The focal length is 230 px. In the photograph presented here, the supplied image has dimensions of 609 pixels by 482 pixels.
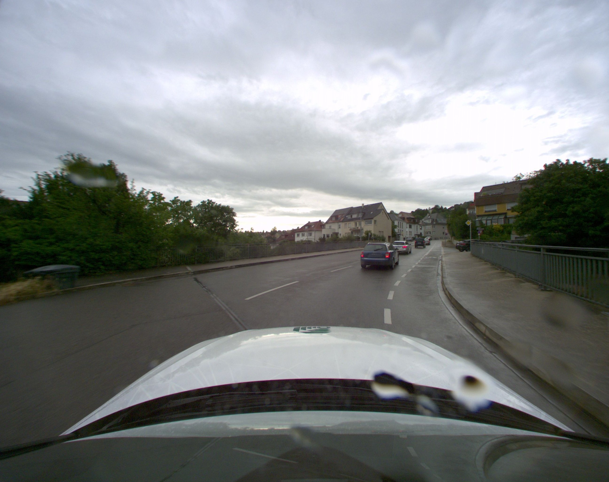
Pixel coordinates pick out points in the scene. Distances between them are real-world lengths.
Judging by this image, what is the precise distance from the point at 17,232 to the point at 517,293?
54.8 feet

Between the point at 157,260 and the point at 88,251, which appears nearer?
the point at 88,251

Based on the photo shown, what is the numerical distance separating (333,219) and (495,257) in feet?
219

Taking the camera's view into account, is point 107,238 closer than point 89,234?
No

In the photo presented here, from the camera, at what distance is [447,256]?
18.3 meters

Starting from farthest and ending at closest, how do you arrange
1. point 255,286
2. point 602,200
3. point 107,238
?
point 602,200 > point 107,238 > point 255,286

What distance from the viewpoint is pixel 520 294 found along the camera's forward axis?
5.76 meters

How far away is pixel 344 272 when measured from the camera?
1089cm

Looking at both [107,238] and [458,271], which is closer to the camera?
[458,271]

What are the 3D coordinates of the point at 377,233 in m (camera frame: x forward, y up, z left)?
(62.39, 1.68, -18.96)

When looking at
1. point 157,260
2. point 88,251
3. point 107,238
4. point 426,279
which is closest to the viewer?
point 426,279

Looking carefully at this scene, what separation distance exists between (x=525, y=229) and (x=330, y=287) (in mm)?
24717

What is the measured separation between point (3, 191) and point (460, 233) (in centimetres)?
5473

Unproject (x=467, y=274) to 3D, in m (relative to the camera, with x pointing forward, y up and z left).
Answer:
(8.99, -1.37, -6.28)

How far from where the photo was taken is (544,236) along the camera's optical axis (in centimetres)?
2224

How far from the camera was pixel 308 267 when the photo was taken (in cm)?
1297

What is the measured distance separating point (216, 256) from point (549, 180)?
95.8 ft

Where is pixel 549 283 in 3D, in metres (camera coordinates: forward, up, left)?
(6.00, -1.12, -6.34)

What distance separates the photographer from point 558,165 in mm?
20478

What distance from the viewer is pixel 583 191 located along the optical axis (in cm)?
1830

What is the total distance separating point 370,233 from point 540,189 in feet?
119

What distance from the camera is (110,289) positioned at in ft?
23.4

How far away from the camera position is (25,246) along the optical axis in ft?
27.1
